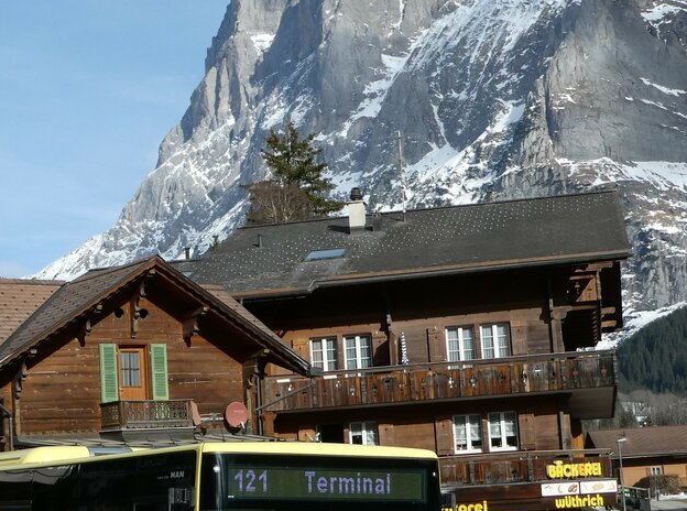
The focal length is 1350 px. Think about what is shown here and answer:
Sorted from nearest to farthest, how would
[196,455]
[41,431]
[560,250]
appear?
[196,455] < [41,431] < [560,250]

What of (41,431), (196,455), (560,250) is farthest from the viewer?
(560,250)

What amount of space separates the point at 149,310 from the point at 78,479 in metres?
22.1

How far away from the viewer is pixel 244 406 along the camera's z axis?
121 ft

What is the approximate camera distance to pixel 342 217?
51.6 meters

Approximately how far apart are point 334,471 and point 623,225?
31385 millimetres

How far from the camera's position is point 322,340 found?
44.8m

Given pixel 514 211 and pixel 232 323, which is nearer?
pixel 232 323

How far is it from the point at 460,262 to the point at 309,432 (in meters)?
7.31

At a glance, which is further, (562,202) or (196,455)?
(562,202)

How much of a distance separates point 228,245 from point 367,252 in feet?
23.9

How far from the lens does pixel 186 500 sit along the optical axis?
40.9 ft

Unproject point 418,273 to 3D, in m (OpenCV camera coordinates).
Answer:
(2.37, 0.58, 42.48)

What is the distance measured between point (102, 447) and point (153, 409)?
18.9 metres

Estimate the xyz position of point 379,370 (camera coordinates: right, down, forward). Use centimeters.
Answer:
(112, 359, 4204)

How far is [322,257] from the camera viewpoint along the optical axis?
46232 mm

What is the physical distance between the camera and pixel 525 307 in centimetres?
4309

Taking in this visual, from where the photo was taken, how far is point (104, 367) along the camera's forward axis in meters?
35.9

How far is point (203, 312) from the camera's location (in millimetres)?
36705

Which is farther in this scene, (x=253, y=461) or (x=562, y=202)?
(x=562, y=202)

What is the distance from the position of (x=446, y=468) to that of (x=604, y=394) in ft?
19.9

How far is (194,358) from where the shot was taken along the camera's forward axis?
37221mm

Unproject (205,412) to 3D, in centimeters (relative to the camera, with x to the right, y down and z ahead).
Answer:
(-377, 429, 3685)
